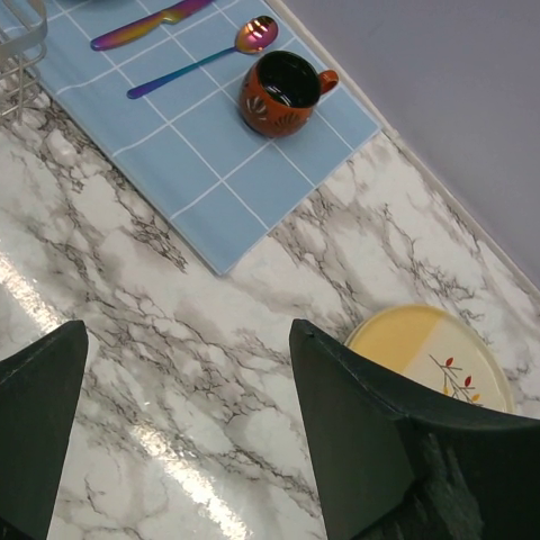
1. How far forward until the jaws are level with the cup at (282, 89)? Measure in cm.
38.6 cm
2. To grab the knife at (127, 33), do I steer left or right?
Left
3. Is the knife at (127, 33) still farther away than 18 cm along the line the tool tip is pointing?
Yes
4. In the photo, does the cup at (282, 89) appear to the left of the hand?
No
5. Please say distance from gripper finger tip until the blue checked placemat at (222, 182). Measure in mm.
331 mm
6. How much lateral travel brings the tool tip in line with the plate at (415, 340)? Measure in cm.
Right by 22.5 cm
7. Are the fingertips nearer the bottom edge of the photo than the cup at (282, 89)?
Yes
